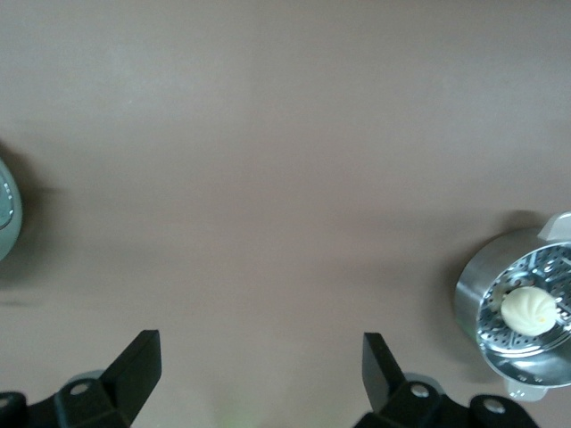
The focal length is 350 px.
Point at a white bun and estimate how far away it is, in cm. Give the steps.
Pixel: (530, 310)
Edge pixels: (505, 323), (553, 299)
Apparent size = √((553 - 505)² + (323 - 299)²) = 54 px
True size ≈ 8.0 cm
Depth = focal length · true size / apparent size = 350 · 8.0 / 54 = 51.9 cm
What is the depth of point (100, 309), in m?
0.593
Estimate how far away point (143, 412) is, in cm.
64.1
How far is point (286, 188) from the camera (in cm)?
53.9
